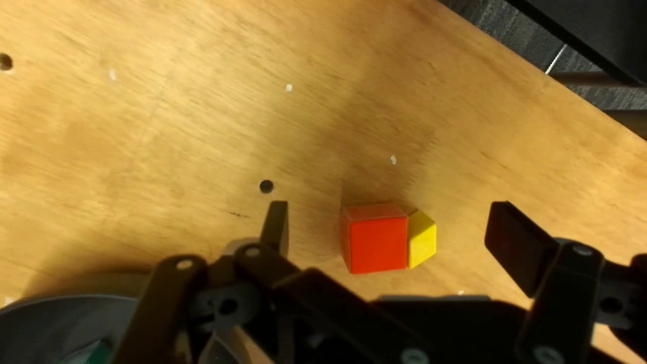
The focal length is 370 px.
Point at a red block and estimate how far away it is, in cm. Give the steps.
Pixel: (374, 223)
Edges: (372, 205), (377, 271)
Span in the image = sqrt((377 - 372)^2 + (271 - 205)^2) = 66 px
True span: about 4.2 cm
Distance = focal length * true span / span in the image = 370 * 4.2 / 66 = 23.5 cm
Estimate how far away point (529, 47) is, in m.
0.97
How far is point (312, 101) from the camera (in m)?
0.23
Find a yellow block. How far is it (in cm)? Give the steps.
Pixel: (421, 225)
Edges: (422, 212), (422, 262)
Span in the image = 262 - 212 = 50 px
True span: about 3.4 cm
Distance = focal length * true span / span in the image = 370 * 3.4 / 50 = 25.2 cm
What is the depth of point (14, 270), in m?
0.23
